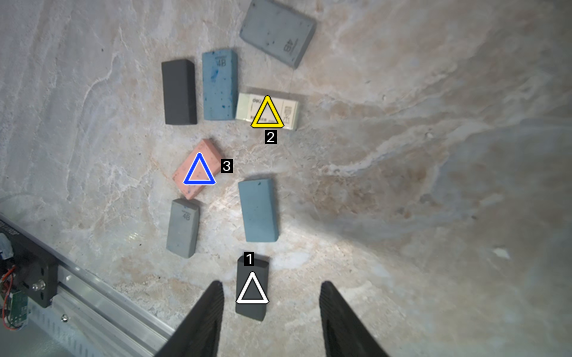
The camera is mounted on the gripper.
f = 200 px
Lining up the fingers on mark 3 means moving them 2.3 inches to the left and 0.9 inches up.
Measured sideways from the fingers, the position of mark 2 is 0.2 inches to the left.
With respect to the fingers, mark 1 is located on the left.
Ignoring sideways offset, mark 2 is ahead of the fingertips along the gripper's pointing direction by 3.0 inches.
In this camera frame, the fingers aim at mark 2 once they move up.
